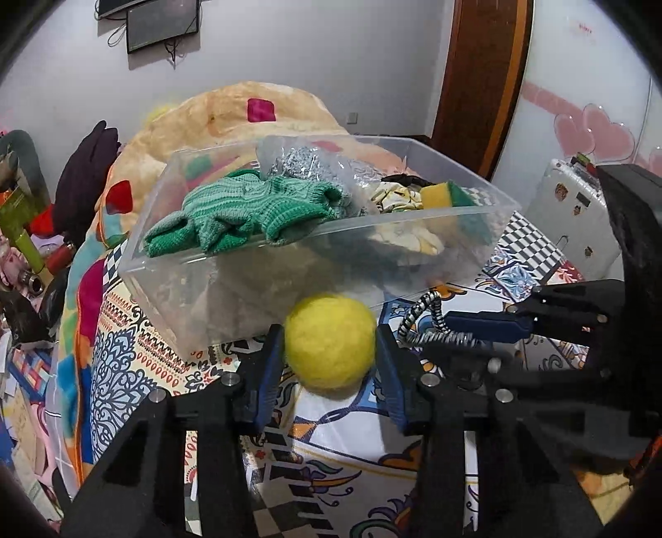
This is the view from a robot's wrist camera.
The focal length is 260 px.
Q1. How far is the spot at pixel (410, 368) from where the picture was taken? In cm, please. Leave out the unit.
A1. 8.4

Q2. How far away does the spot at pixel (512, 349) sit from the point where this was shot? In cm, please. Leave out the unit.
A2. 14.3

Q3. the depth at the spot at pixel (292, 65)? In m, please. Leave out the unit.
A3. 1.165

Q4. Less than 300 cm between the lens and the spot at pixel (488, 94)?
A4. Yes

